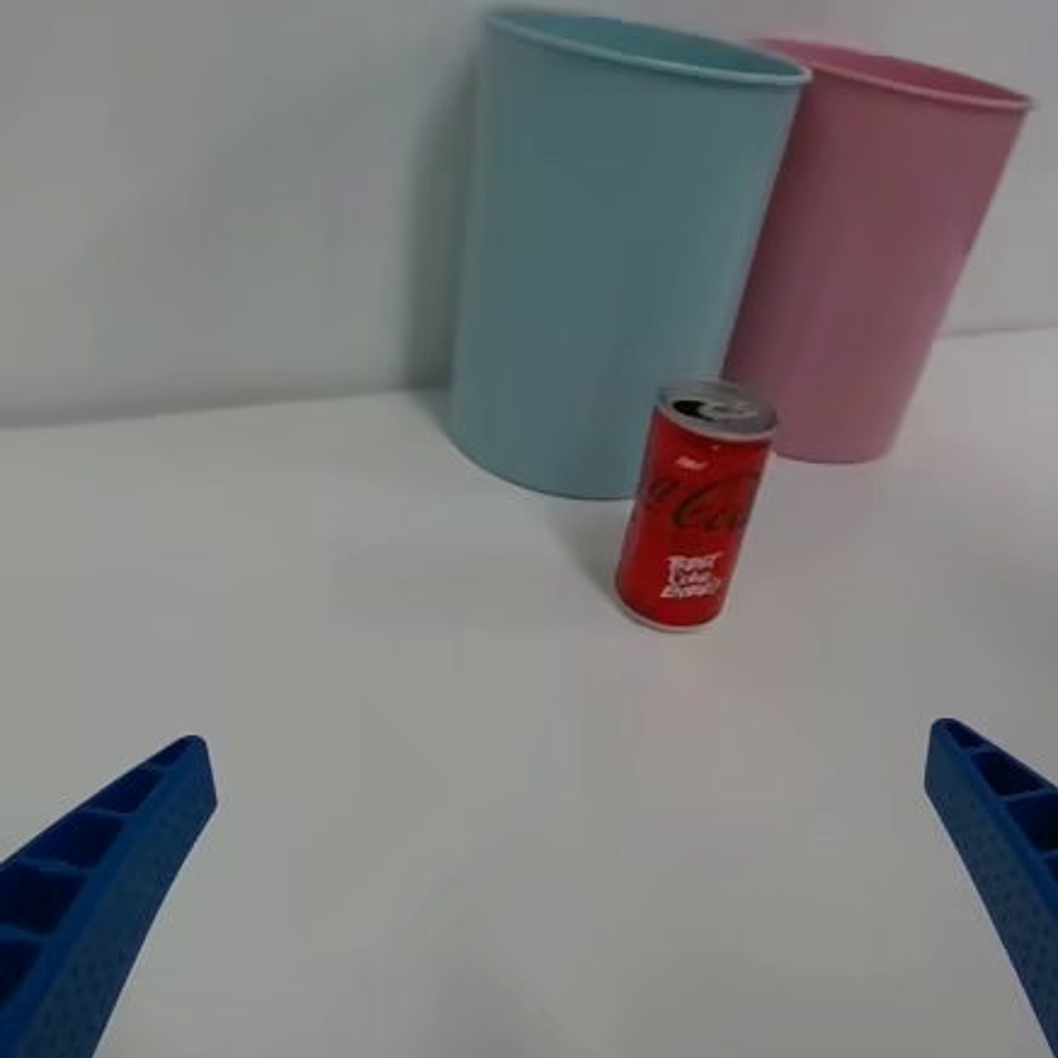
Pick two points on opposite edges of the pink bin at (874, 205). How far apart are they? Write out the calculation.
True size ≈ 26.1 cm
Edge pixels: (824, 460), (901, 62)
Apparent size = √((901 - 824)² + (460 - 62)²) = 405 px
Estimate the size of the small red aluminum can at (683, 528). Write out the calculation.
True size ≈ 11.1 cm
Edge pixels: (656, 625), (725, 385)
Apparent size = √((725 - 656)² + (625 - 385)²) = 250 px
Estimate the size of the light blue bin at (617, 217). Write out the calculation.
True size ≈ 26.6 cm
Edge pixels: (572, 494), (650, 27)
Apparent size = √((650 - 572)² + (494 - 27)²) = 473 px
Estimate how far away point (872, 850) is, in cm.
32.9
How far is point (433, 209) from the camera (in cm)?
54.5
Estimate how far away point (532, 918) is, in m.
0.288
